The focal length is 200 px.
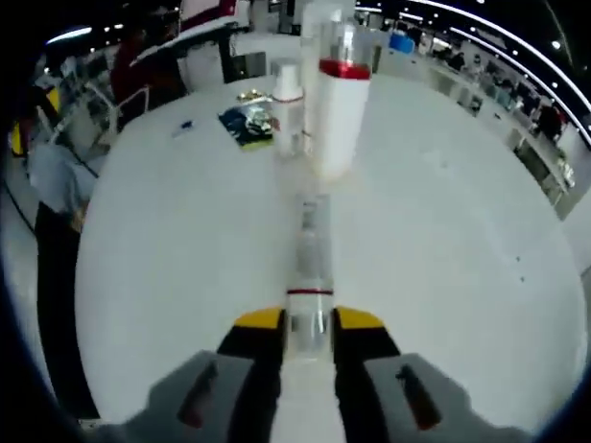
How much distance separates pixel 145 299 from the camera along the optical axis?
0.474ft

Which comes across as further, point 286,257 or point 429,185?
point 429,185

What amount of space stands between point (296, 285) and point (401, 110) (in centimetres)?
45.1

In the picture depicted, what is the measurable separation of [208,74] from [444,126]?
73.11 inches

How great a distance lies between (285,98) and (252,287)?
7.02 inches

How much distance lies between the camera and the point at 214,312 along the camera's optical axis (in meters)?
0.15

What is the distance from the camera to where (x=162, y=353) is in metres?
0.12

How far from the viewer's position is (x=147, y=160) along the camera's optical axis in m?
0.26

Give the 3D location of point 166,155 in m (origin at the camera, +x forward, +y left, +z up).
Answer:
(0.261, 0.207, 0.103)

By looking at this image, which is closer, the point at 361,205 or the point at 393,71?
the point at 361,205

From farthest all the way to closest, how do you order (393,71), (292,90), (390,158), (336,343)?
(393,71) > (390,158) > (292,90) > (336,343)

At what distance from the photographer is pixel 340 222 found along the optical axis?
0.19 meters

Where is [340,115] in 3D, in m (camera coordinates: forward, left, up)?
(0.154, -0.037, 0.092)

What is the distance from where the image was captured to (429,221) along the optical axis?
0.642 feet

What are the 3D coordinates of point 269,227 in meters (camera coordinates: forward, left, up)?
(0.191, 0.025, -0.006)

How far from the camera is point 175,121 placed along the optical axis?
1.085 feet

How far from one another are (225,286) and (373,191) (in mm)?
184

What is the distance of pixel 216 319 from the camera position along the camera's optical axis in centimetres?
14.2

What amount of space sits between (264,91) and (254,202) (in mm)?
333

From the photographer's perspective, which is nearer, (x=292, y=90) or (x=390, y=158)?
(x=292, y=90)

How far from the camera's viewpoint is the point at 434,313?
0.459 ft

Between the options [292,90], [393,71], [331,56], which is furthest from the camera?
[393,71]

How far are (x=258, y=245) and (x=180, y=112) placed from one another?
394 millimetres
